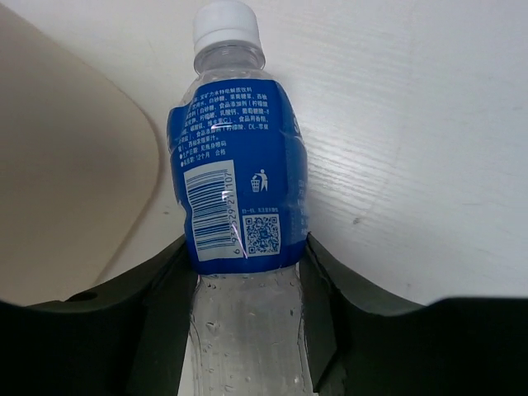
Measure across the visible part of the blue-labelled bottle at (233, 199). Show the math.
Physical span ≈ 4.6 cm
Endpoints: (183, 205), (305, 192)
Apparent span = sqrt((305 - 183)^2 + (205 - 192)^2) = 123 px
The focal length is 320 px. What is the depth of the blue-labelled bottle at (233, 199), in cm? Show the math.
Depth = focal length * physical span / apparent span = 320 * 4.6 / 123 = 12.0 cm
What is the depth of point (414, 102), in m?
0.200
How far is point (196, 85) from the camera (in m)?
0.124
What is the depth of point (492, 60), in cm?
19.4
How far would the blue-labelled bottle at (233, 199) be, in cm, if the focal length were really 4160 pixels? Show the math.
Depth = focal length * physical span / apparent span = 4160 * 4.6 / 123 = 155.6 cm
